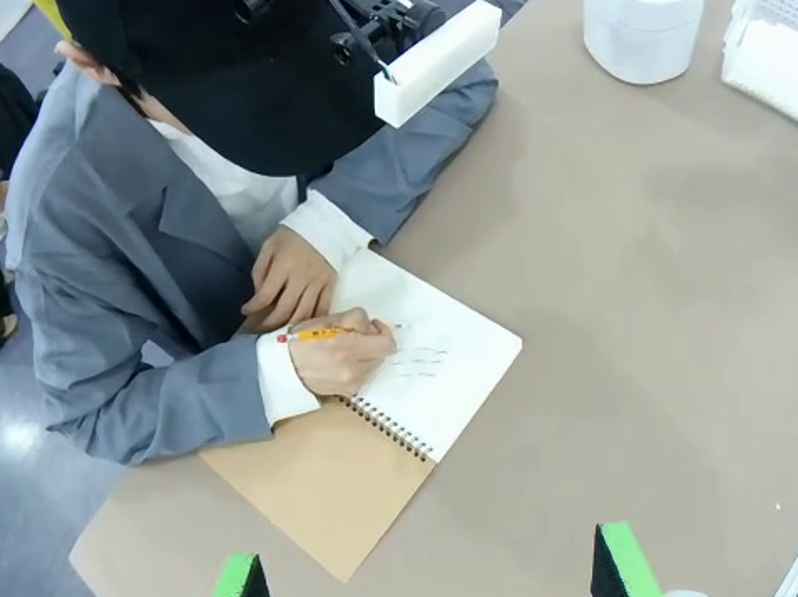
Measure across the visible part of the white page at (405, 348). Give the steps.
True span ≈ 13.1 cm
Opposite edges: (368, 402), (444, 294)
Span in the image = √((444 − 368)² + (402 − 294)²) = 132 px
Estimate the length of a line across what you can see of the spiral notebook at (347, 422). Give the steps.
True span ≈ 27.9 cm
Opposite edges: (272, 520), (446, 296)
Span in the image = √((446 − 272)² + (520 − 296)²) = 284 px
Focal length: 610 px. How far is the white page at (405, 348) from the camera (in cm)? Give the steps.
Distance = focal length × true span / span in the image = 610 × 13.1 / 132 = 60.5 cm
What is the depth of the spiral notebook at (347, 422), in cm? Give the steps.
Distance = focal length × true span / span in the image = 610 × 27.9 / 284 = 59.9 cm
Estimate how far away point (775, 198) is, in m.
0.549
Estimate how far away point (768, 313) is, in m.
0.519
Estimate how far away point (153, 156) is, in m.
0.502
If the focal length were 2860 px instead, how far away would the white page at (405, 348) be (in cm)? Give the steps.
Distance = focal length × true span / span in the image = 2860 × 13.1 / 132 = 283.8 cm
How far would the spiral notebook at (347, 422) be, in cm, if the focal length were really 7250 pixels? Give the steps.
Distance = focal length × true span / span in the image = 7250 × 27.9 / 284 = 712.2 cm
